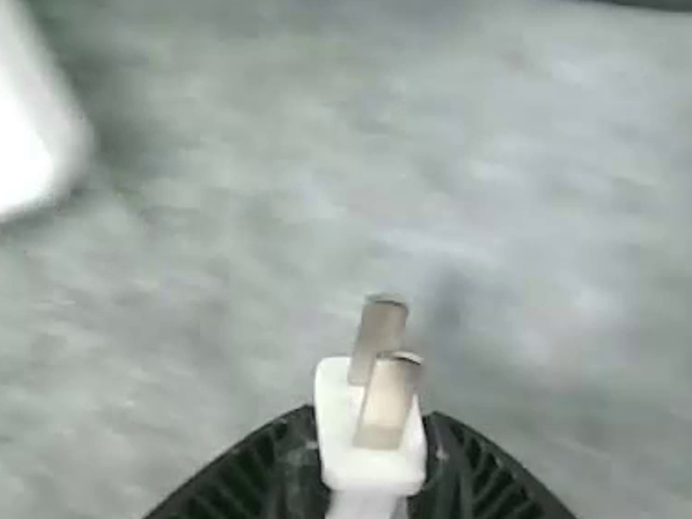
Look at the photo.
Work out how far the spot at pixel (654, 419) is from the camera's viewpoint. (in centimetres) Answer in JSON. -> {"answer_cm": 14.9}
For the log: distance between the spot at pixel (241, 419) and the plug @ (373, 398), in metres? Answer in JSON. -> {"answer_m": 0.040}
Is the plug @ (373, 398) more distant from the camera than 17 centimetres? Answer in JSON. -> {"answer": false}
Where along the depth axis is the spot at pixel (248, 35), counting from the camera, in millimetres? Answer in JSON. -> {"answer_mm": 125}
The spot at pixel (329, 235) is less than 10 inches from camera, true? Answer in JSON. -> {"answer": true}
